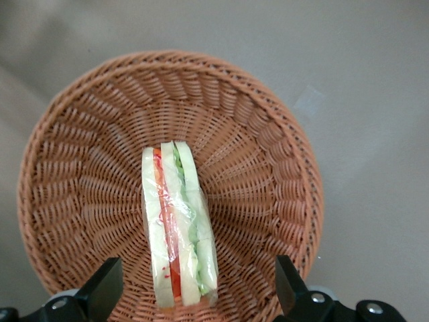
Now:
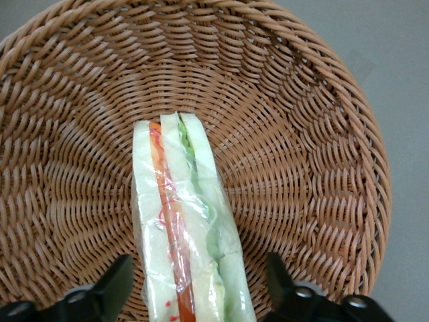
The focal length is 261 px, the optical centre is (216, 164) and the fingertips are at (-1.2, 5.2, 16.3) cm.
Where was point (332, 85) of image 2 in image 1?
[279, 123]
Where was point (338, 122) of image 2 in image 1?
[286, 148]
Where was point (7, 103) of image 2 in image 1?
[56, 139]
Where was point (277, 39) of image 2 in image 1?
[241, 91]
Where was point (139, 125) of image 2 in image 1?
[146, 151]
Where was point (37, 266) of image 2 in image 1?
[77, 251]
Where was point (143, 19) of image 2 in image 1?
[147, 77]
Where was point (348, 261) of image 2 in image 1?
[295, 247]
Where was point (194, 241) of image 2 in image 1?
[181, 232]
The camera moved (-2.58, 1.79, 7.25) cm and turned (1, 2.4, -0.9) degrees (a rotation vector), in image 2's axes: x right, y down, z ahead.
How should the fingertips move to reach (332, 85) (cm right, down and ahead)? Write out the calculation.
Match in image 1: (279, 123)
Lens distortion: small
With the camera's turn undone = (279, 123) rotated by (-1, -2.4, 0.9) degrees = (268, 129)
Shift in x = 268 - 332 = -64 px
Pixels from centre = 268 - 216 = 52 px
Depth = (focal length × move right - pixels from centre × move ahead) / shift = (261 × (-2.58) - 52 × 7.25) / (-64) = (-673.38 - 377) / (-64) = -1050.38 / (-64) = 16.4 cm
Right of the camera = (x - centre x) × depth / focal length = (332 - 216) × 16.4 / 261 = 7.3 cm
Down from the camera = (y - centre y) × depth / focal length = (85 - 164) × 16.4 / 261 = -5.0 cm
From the fingertips = (right, down, depth) - fingertips = (7.3, -5.0, 16.4) - (-1.2, 5.2, 16.3) = (8.5, -10.2, 0.1) cm
Would the fingertips close on that exact spot? no
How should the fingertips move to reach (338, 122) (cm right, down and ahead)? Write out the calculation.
Match in image 1: (286, 148)
Lens distortion: small
With the camera's turn undone = (286, 148) rotated by (-1, -2.4, 0.9) degrees = (275, 154)
Shift in x = 275 - 338 = -63 px
Pixels from centre = 275 - 216 = 59 px
Depth = (focal length × move right - pixels from centre × move ahead) / shift = (261 × (-2.58) - 59 × 7.25) / (-63) = (-673.38 - 427.75) / (-63) = -1101.13 / (-63) = 17.5 cm
Right of the camera = (x - centre x) × depth / focal length = (338 - 216) × 17.5 / 261 = 8.2 cm
Down from the camera = (y - centre y) × depth / focal length = (122 - 164) × 17.5 / 261 = -2.8 cm
From the fingertips = (right, down, depth) - fingertips = (8.2, -2.8, 17.5) - (-1.2, 5.2, 16.3) = (9.4, -8.0, 1.2) cm
Would the fingertips close on that exact spot? no
